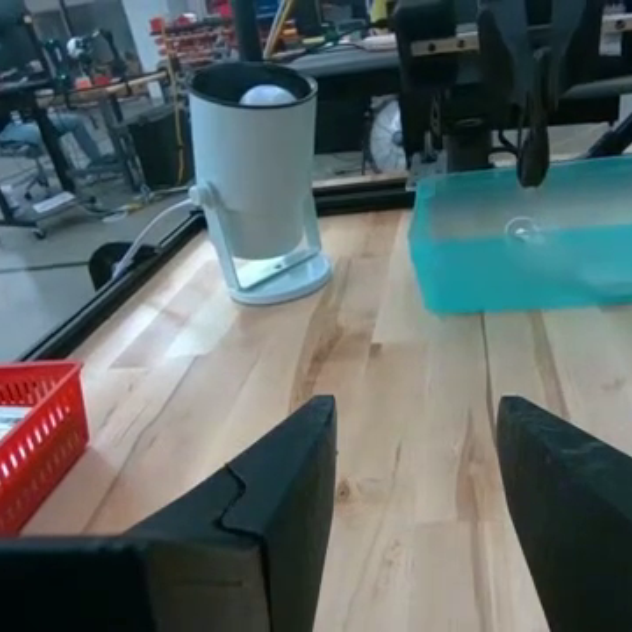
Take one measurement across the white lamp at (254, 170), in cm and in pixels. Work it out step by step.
True size ≈ 26.0 cm
Endpoints: (246, 63), (266, 303)
Size in the image = √((266 − 246)² + (303 − 63)²) = 241 px
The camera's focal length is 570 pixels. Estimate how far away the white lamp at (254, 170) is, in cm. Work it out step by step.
Depth = focal length × true size / size in the image = 570 × 26.0 / 241 = 61.5 cm
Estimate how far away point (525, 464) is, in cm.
9.1
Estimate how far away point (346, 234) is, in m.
0.878
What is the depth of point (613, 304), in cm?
56.7
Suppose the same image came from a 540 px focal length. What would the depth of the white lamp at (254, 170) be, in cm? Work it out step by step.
Depth = focal length × true size / size in the image = 540 × 26.0 / 241 = 58.3 cm
